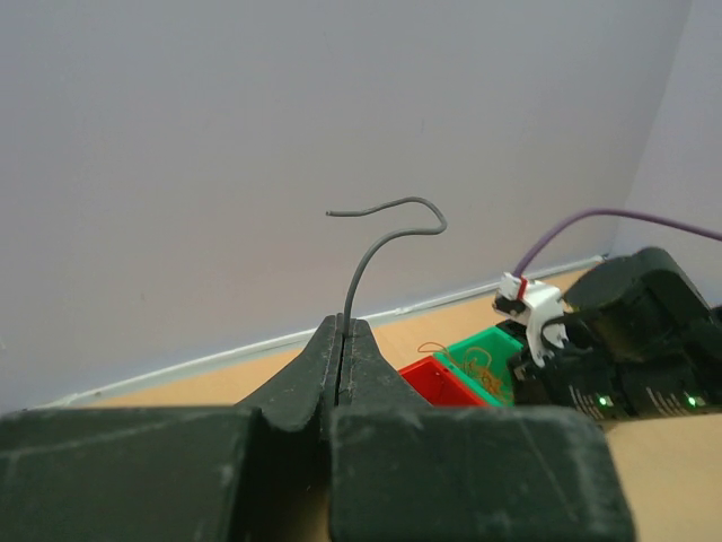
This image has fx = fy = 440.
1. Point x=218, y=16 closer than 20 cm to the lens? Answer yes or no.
no
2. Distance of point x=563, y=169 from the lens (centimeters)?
83.1
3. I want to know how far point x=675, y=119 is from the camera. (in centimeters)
83.6
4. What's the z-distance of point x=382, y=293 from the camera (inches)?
31.1
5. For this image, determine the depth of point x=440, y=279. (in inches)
32.8
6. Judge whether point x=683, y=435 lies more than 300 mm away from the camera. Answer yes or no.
yes
